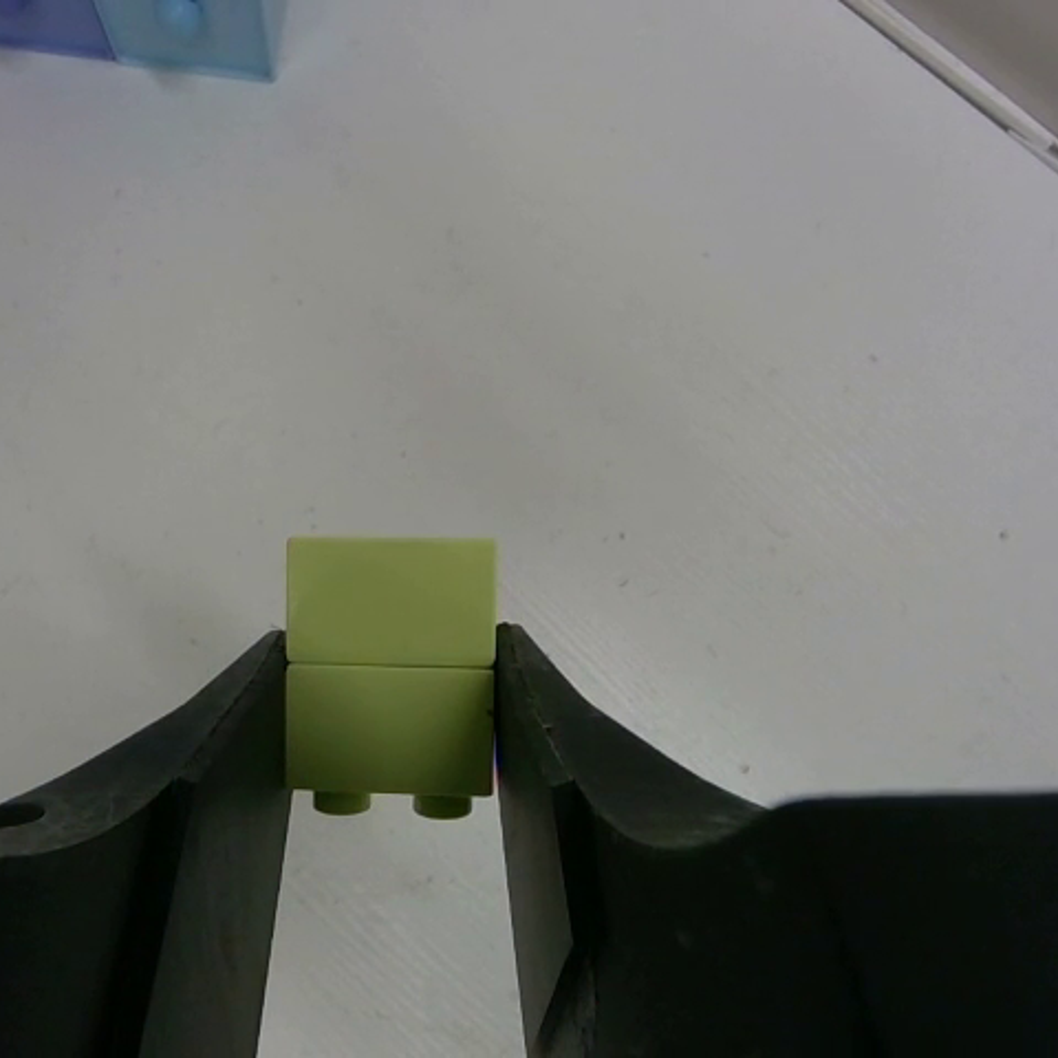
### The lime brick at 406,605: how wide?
1.9 centimeters

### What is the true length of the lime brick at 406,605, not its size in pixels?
3.1 centimeters

